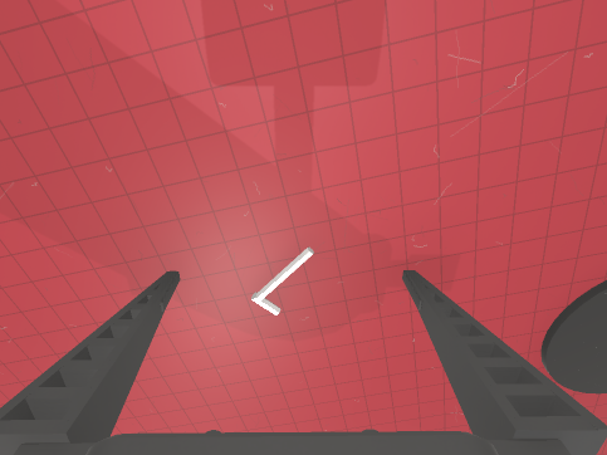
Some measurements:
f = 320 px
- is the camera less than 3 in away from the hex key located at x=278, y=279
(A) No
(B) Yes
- A
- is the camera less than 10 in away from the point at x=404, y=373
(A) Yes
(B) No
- A
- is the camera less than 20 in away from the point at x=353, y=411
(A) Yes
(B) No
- A
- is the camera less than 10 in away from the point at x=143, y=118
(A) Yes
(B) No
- A
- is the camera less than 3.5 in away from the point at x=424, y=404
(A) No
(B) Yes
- A
